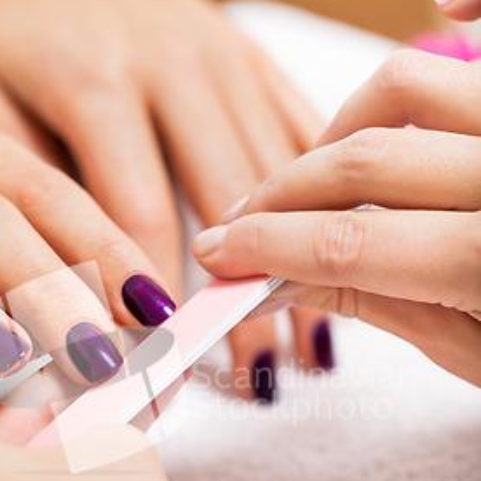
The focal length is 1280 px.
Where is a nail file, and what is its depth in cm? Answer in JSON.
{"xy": [161, 358], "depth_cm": 30.6}
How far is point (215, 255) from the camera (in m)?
0.327
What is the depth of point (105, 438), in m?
0.267
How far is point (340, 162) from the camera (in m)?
0.320
